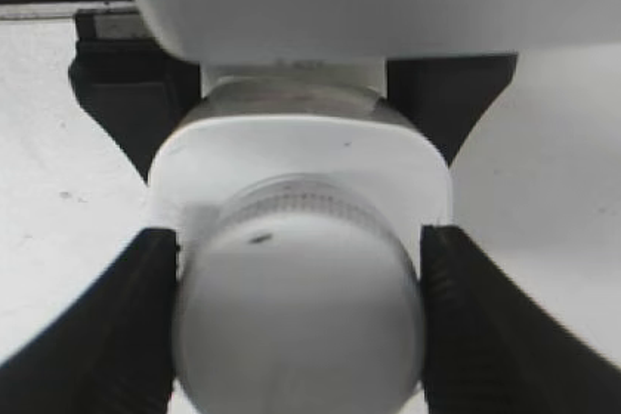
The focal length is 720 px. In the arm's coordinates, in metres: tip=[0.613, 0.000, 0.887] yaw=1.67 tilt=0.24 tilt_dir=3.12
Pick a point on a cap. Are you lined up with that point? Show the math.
Cap: pixel (293, 311)
Spot straight below the gripper: (301, 280)
Error right in the image ≈ -0.002 m
Error up in the image ≈ 0.003 m
Image right, in the arm's axes = (cos(yaw), sin(yaw)) = (cos(1.67), sin(1.67)) = (-0.099, 0.995)
Image up, in the arm's axes = (-sin(yaw), cos(yaw)) = (-0.995, -0.099)
Move = error right × image right + error up × image up = -0.002 × (-0.099, 0.995) + 0.003 × (-0.995, -0.099) = (-0.003, -0.002) m
Target = tip + move = (0.613, 0.000) + (-0.003, -0.002) = (0.610, -0.002) m
Length of the move = √((-0.003)² + (-0.002)²) = 0.004 m
Lined up (within 0.02 m)? 0.004 < 0.02, so yes
